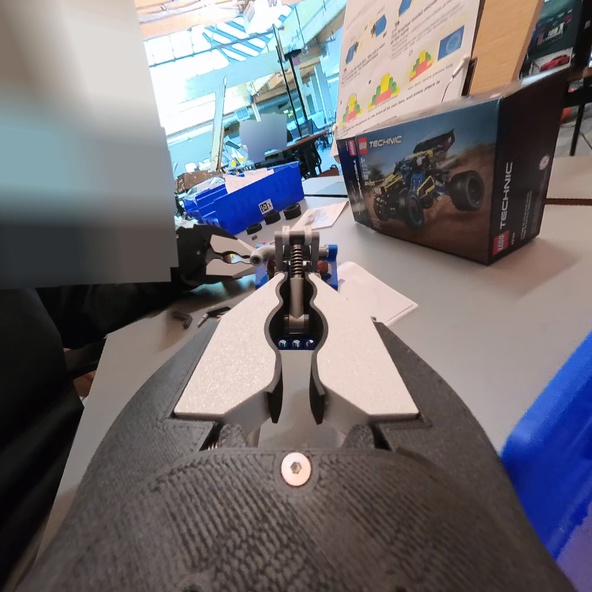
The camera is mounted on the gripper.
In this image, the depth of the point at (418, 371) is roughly 7.5 centimeters.
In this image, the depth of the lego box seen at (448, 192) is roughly 24.9 centimeters.
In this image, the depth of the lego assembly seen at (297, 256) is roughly 13.4 centimeters.
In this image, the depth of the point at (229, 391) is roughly 6.9 centimeters.
